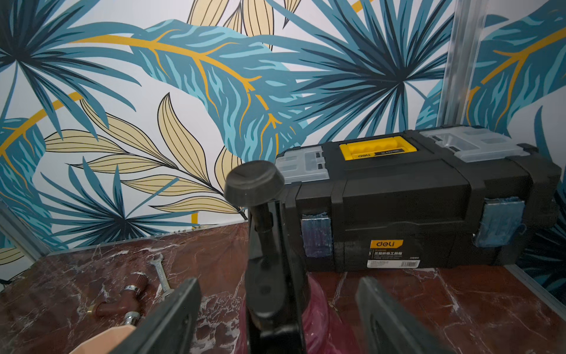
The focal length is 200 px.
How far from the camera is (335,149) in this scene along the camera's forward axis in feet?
1.324

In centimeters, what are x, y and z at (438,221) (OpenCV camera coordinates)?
(23.7, 6.6, 29.3)

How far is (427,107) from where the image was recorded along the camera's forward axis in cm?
46.8

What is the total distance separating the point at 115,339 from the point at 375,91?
0.600 m

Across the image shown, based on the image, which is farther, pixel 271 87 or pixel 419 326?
pixel 271 87

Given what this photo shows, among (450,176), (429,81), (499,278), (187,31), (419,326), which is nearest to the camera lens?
(419,326)

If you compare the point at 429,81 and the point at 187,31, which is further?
the point at 429,81

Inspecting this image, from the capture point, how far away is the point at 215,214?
58.7cm

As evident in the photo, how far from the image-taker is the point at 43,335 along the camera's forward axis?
15.20 inches

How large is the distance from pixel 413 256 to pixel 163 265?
0.531m

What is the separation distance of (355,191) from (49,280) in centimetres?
76.7

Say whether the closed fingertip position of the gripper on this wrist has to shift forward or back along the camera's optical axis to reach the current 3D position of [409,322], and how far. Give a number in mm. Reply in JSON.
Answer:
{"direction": "back", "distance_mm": 29}

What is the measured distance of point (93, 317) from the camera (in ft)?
1.296

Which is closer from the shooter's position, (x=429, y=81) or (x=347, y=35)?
(x=347, y=35)

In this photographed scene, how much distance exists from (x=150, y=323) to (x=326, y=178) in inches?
11.17

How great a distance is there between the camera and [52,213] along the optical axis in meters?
0.579

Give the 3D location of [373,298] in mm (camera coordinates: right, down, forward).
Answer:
(40, 49, 84)

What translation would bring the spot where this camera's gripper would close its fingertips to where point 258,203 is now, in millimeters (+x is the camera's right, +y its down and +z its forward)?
(-11, -35, 16)

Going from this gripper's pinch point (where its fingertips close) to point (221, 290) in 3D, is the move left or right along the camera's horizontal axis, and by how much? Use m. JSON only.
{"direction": "left", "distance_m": 0.114}

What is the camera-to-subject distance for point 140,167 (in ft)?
1.716

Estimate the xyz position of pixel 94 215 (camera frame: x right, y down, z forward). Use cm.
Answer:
(-53.9, 11.2, 58.3)

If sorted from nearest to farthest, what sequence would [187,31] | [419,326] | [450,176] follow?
[419,326] → [450,176] → [187,31]

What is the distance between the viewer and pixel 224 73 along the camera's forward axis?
1.438 ft

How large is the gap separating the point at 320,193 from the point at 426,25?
1.300 ft

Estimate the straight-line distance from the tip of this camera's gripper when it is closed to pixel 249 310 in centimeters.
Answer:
1.8

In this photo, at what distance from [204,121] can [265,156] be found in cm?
16.9

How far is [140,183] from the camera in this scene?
0.542 meters
